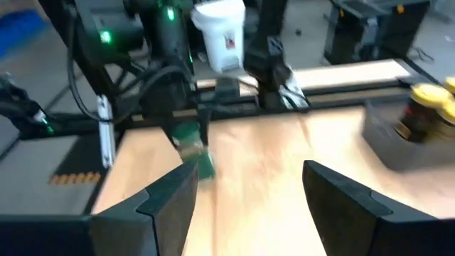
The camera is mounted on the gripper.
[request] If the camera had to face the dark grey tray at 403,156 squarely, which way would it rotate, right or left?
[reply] right
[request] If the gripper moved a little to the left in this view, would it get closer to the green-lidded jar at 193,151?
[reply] yes
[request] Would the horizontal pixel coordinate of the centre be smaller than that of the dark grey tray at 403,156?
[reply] yes
